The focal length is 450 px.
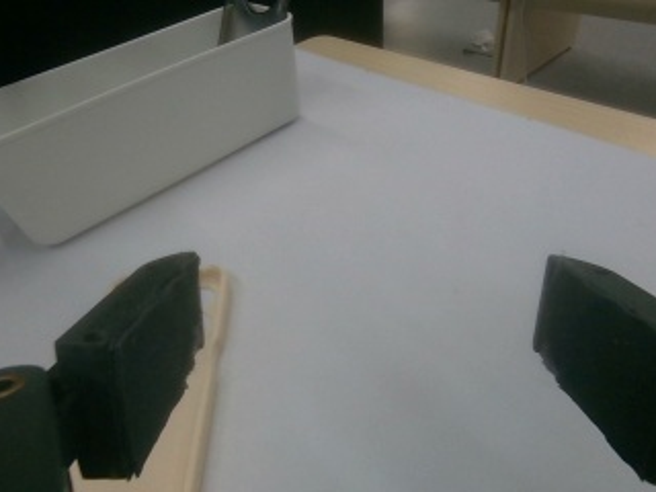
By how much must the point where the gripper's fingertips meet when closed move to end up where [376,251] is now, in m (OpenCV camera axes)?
(0.024, -0.003, 0.188)

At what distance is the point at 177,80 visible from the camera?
33.7cm

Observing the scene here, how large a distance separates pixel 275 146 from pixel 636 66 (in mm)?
2048

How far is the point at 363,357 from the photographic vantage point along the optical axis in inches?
9.60

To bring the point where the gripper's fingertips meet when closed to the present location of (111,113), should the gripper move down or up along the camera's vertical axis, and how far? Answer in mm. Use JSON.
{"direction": "up", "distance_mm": 101}

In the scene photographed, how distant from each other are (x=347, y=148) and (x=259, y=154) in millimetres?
80

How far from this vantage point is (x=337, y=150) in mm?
395

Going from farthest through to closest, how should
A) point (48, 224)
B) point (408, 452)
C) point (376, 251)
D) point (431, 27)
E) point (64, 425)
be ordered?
point (431, 27) → point (48, 224) → point (376, 251) → point (408, 452) → point (64, 425)

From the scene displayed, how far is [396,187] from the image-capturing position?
0.35 metres

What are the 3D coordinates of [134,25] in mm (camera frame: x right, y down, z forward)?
(-355, -403, 809)

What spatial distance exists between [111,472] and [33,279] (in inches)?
12.34

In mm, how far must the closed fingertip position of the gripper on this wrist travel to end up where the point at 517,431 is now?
146

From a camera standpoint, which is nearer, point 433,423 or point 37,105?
point 433,423

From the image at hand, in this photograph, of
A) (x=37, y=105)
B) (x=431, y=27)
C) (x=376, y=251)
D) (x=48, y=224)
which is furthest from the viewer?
(x=431, y=27)

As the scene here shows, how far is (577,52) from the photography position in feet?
6.53

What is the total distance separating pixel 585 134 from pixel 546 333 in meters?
0.38

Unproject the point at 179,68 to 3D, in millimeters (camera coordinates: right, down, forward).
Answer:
(-112, -133, 333)

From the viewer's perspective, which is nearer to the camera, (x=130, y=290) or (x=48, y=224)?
(x=130, y=290)

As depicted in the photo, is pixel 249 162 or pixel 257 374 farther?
pixel 249 162

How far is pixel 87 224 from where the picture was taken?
1.139ft

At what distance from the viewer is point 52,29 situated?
2.379 ft

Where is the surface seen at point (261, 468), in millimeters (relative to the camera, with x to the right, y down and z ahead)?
(-31, 104, 208)

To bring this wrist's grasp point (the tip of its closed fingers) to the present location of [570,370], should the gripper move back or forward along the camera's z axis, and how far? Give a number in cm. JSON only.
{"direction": "back", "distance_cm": 2.7}

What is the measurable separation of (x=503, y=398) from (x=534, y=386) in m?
0.02

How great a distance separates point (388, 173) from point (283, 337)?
16.9 cm

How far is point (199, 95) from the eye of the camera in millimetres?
355

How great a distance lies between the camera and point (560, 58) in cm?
196.8
